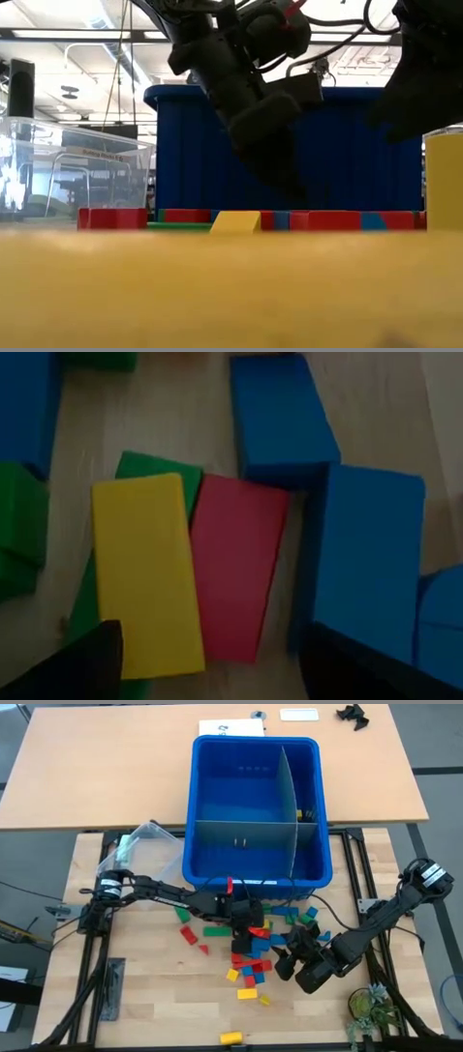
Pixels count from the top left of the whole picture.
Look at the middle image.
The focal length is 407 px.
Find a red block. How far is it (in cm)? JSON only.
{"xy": [237, 563], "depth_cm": 13.4}
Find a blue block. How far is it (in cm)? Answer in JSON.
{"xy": [363, 557], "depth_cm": 11.9}
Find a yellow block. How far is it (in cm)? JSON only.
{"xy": [148, 574], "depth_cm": 12.2}
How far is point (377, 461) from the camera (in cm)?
15.4
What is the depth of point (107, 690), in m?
0.088
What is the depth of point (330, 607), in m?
0.116
